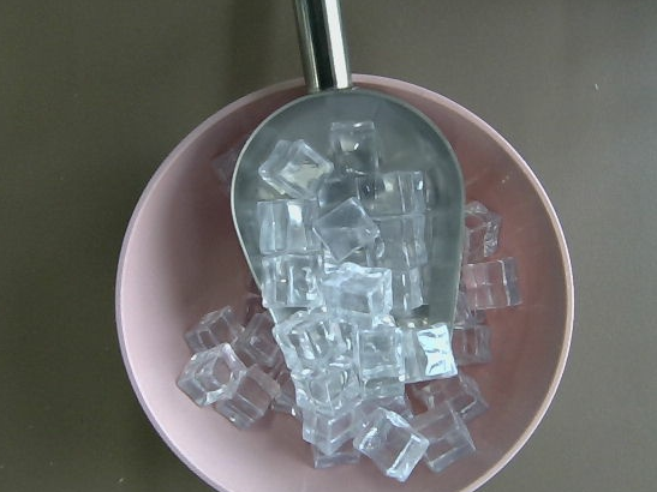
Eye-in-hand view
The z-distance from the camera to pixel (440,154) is 22.8 centimetres.
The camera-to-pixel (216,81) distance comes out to 33.6 centimetres.
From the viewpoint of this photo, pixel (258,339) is 28.1 centimetres away.
